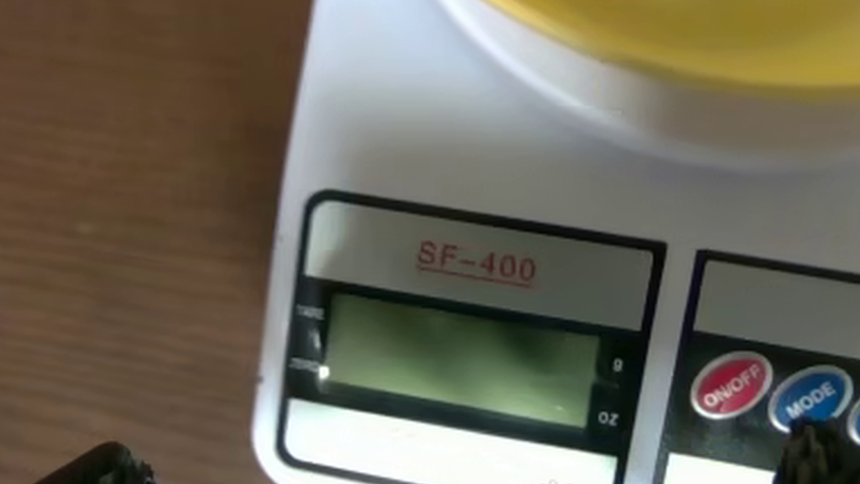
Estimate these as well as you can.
Relative to the camera, what is the 3D location of the display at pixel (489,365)? Give three values in inches along the axes x right, y down, z forward.
=> (0.2, 1.0, 5.5)
